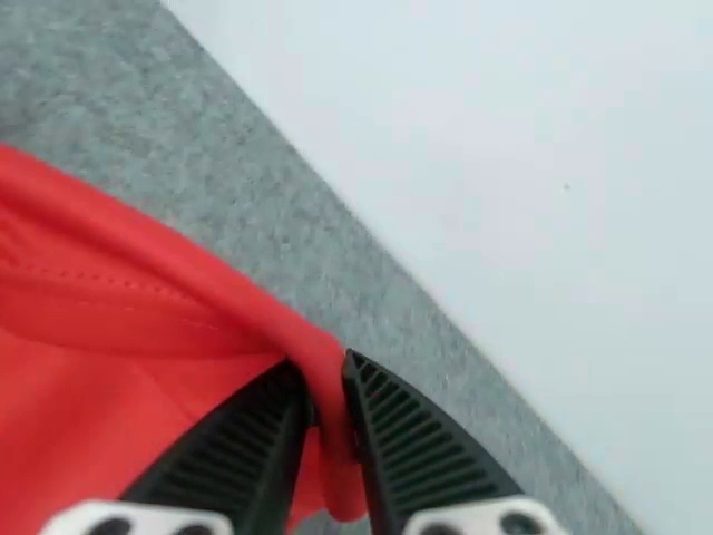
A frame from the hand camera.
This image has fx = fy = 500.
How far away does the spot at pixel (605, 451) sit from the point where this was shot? About 16.2 in.
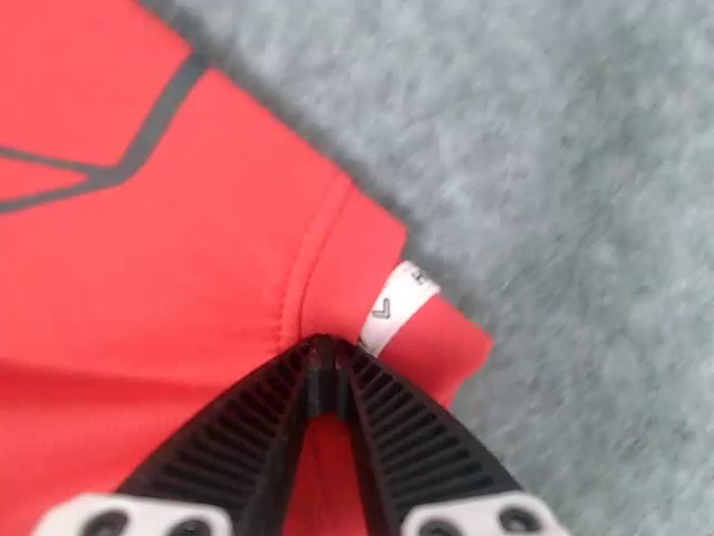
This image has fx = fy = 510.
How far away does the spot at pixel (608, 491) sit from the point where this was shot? About 6.5 in.
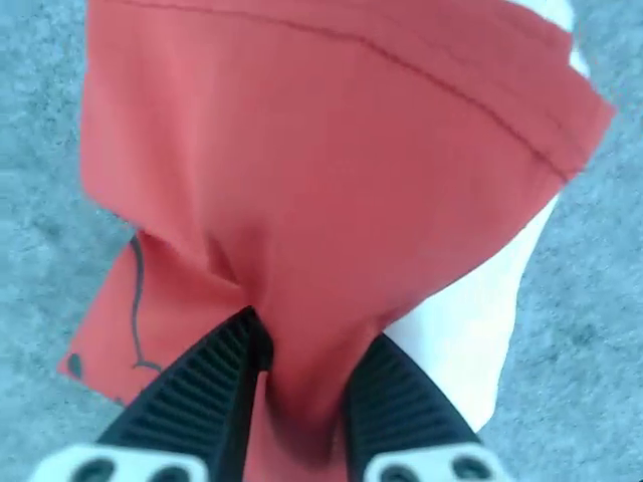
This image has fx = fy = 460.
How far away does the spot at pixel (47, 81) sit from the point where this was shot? About 8.0 in.
